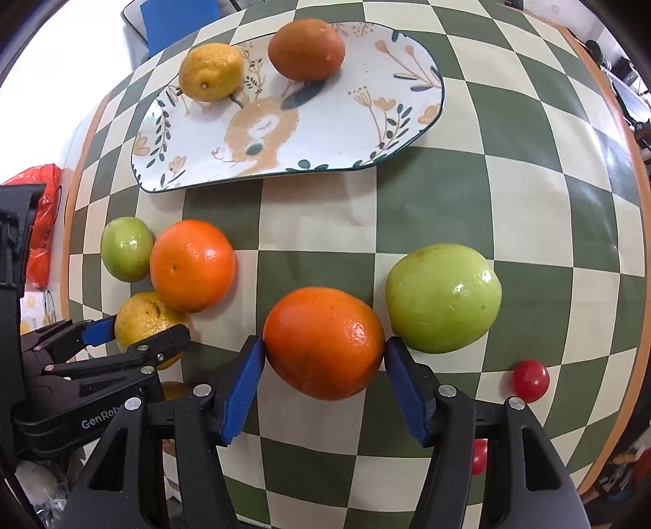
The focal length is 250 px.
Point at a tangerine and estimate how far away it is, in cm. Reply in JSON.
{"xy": [324, 338], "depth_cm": 10.0}
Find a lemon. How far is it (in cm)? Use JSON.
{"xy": [213, 77], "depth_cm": 13.0}
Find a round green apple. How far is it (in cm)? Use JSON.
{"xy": [444, 292], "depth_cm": 9.4}
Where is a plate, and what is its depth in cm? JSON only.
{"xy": [351, 120], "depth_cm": 14.5}
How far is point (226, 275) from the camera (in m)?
0.148
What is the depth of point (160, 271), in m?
0.131
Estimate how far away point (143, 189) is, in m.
0.163
